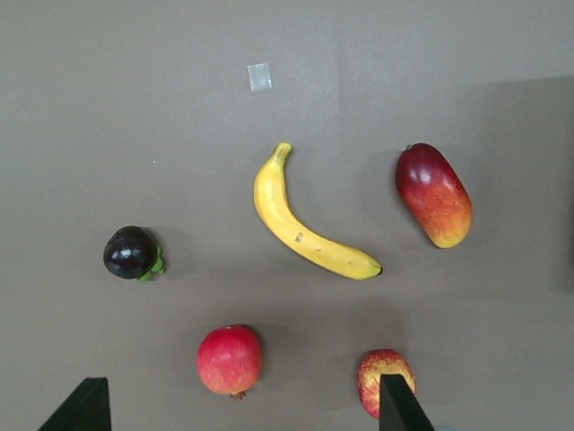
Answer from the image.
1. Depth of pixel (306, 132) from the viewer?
540 millimeters
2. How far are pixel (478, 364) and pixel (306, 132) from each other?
353 millimeters
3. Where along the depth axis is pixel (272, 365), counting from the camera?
580 millimeters
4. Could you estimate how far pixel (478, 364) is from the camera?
566 millimeters
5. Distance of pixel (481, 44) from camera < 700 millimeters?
Yes
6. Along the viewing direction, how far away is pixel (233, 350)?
518 millimeters
